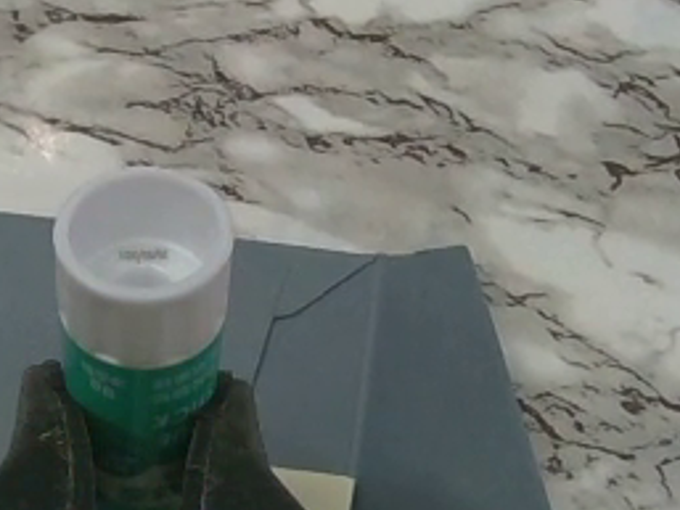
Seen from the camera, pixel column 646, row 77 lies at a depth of 20.5 cm.
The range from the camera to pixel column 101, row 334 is 11.0 cm.
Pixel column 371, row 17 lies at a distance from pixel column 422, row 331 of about 6.9 cm.
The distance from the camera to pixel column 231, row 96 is 20.5 cm.
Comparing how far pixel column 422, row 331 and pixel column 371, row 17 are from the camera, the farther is pixel column 371, row 17.
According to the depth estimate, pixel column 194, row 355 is 11.6 cm from the camera.
